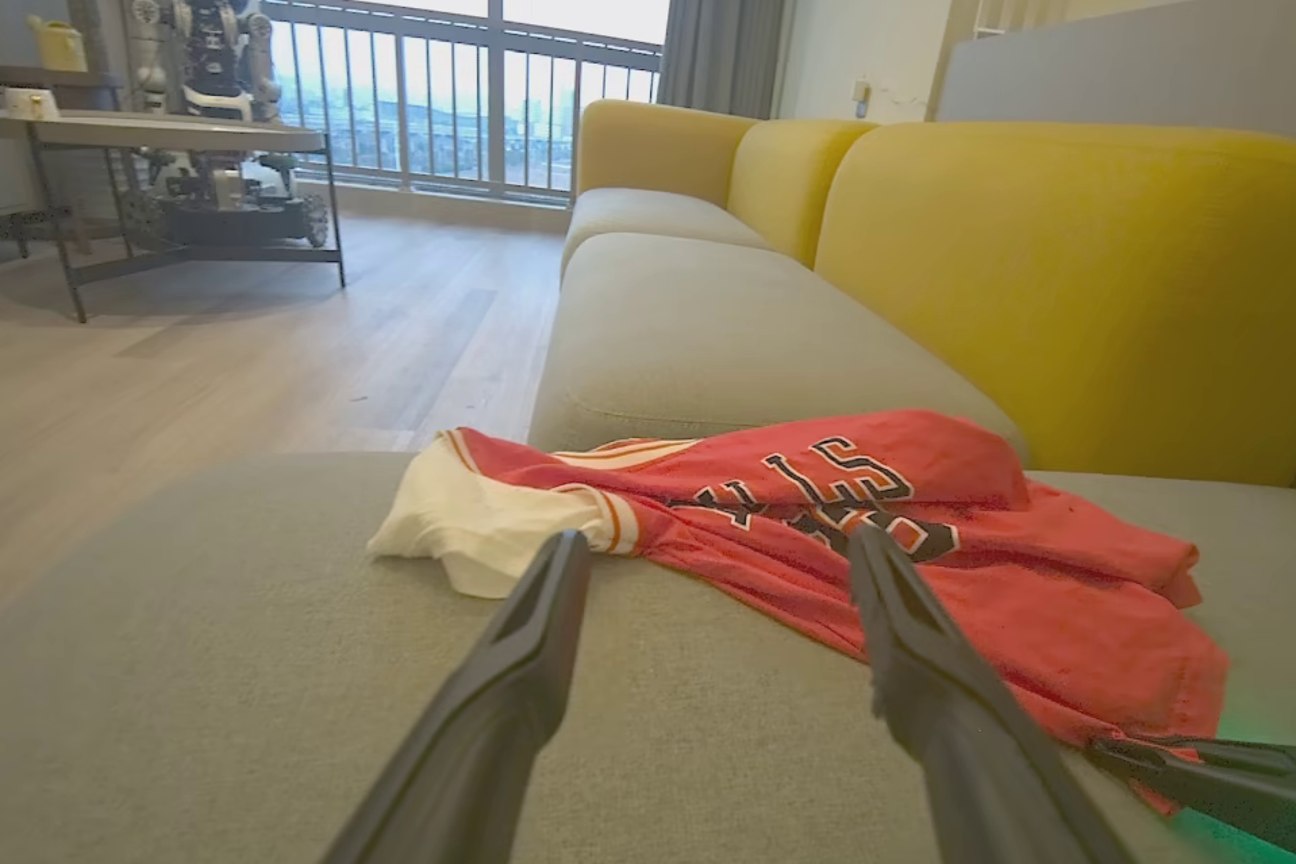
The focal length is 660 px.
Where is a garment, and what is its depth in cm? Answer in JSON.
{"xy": [1065, 586], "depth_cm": 32.0}
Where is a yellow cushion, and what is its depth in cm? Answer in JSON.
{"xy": [1137, 271], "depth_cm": 69.6}
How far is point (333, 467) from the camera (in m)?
0.431
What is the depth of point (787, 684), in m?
0.286
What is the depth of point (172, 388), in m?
1.336
